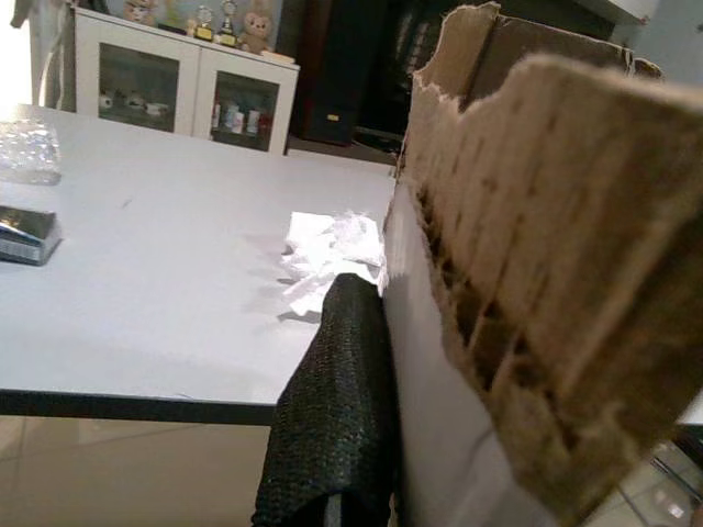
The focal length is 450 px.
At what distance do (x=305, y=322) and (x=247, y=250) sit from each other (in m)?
0.121

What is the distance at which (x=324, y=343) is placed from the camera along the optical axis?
7.0 cm

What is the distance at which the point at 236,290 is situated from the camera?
1.115 feet

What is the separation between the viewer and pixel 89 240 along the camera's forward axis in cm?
35.7

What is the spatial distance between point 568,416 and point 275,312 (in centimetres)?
29.0

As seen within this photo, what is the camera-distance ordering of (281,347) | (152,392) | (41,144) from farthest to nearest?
(41,144) → (281,347) → (152,392)

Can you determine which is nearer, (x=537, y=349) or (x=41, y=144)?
(x=537, y=349)

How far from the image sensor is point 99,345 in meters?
0.249

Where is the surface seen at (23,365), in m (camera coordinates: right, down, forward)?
(-0.166, 0.055, 0.224)

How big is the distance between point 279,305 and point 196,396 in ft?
0.367

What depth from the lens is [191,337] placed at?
0.275 m

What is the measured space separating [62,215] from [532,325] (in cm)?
43.7

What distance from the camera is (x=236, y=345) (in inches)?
10.99

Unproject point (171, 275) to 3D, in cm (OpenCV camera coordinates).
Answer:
(-13.6, 1.3, 33.8)

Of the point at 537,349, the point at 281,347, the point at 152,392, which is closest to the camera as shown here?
the point at 537,349

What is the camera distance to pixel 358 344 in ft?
0.225

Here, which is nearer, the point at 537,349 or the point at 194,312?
the point at 537,349

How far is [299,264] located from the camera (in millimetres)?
365

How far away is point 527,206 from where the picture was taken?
0.047 m

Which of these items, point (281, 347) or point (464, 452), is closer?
point (464, 452)

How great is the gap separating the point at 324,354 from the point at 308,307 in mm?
264

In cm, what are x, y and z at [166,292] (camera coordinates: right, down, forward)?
(-13.0, 2.5, 31.5)
